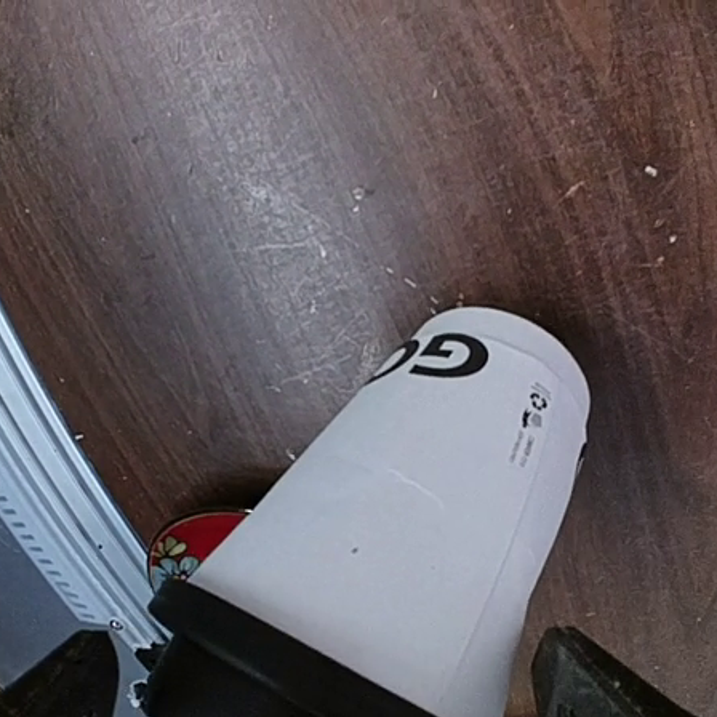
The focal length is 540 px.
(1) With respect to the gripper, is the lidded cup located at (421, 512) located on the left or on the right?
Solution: right
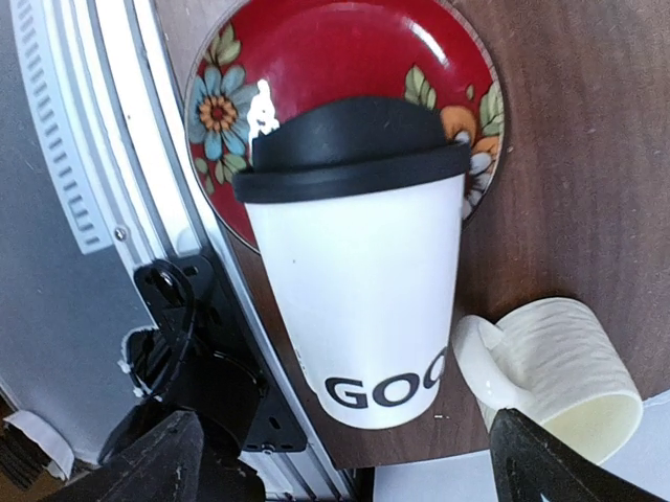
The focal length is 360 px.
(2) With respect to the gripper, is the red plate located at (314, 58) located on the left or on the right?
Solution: left
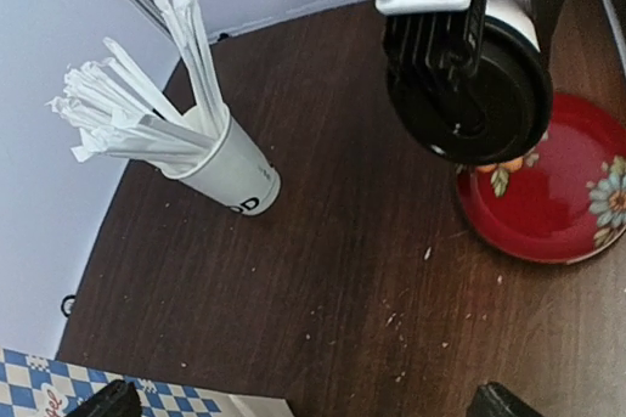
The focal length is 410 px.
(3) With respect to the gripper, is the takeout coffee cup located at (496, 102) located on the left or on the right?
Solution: right
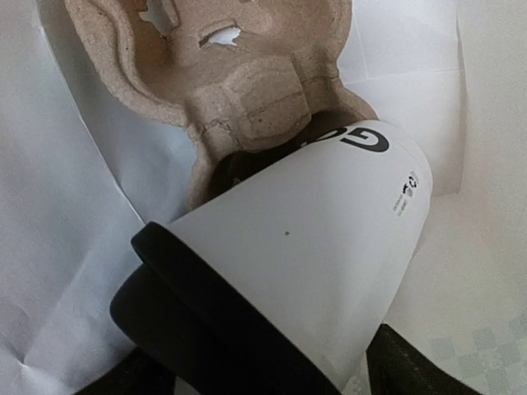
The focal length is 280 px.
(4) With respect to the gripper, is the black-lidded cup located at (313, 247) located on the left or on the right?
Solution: right
